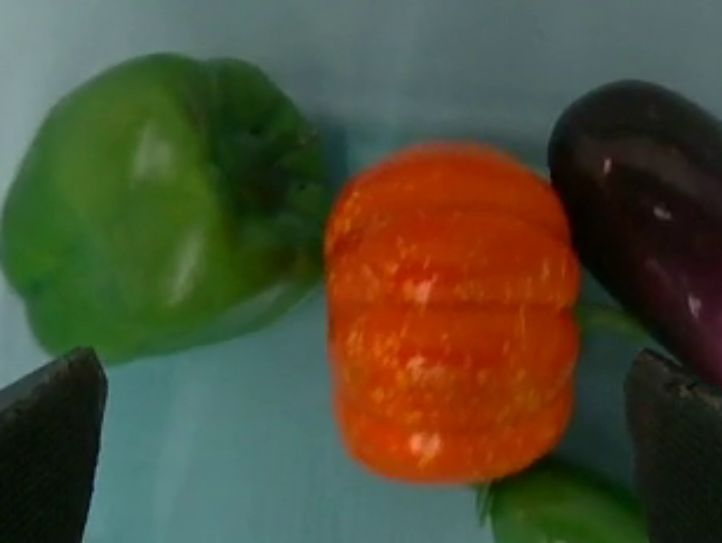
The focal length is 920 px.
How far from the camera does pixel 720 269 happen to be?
0.207 meters

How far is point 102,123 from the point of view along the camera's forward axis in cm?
23.6

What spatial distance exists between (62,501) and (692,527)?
83 millimetres

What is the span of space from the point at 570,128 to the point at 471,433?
0.080 m

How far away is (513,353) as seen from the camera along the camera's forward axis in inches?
8.07

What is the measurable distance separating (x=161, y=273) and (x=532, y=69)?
12.0cm

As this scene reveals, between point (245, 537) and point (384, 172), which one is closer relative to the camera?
point (384, 172)

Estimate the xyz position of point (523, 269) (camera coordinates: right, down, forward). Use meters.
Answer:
(0.037, -0.002, 0.206)

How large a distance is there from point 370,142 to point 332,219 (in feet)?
0.194

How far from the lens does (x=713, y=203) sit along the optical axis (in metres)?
0.208

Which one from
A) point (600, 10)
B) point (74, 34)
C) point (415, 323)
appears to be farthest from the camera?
point (74, 34)

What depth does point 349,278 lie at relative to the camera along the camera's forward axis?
21.6 cm

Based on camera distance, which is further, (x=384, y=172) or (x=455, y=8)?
(x=455, y=8)

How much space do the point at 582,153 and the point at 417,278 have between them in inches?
2.12

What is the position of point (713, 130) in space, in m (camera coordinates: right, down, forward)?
(0.085, -0.035, 0.218)

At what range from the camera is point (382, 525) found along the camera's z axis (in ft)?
0.877

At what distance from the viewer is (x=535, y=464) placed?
0.784 feet

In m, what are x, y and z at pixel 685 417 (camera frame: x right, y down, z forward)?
(0.044, 0.019, 0.122)

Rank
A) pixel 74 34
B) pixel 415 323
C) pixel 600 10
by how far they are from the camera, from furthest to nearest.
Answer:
pixel 74 34 > pixel 600 10 > pixel 415 323

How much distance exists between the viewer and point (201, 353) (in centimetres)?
29.2

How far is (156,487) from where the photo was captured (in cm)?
29.6

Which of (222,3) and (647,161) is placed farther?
(222,3)

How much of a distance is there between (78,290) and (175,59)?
66 millimetres
